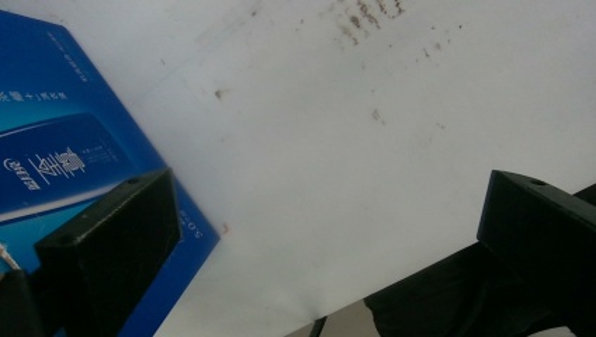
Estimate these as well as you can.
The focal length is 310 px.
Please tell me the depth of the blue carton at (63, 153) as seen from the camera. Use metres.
0.202 m
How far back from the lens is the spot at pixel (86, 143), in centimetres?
22.4 cm
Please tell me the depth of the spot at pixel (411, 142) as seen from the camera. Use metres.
0.278 m
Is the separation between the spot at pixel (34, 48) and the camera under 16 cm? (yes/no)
No
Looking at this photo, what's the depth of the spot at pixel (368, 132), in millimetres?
279 mm
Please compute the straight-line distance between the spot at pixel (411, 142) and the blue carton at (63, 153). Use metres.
0.271 m
